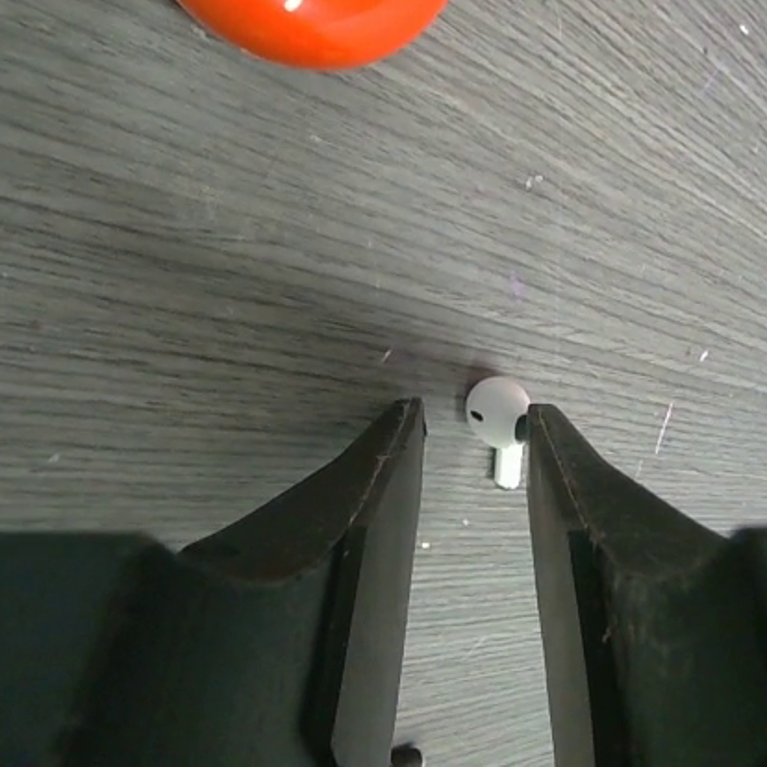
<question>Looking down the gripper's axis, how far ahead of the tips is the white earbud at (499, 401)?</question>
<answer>1 cm</answer>
